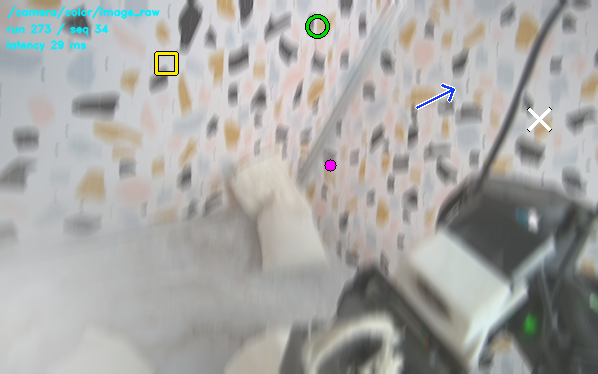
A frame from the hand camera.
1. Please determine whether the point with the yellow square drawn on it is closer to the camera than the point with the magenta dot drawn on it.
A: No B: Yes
B
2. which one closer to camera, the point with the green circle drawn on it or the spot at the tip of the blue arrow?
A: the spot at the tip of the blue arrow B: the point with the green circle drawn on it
B
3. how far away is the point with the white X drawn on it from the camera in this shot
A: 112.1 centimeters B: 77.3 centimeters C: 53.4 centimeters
C
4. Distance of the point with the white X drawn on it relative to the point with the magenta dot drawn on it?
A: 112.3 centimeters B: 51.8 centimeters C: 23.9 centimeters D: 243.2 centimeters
B
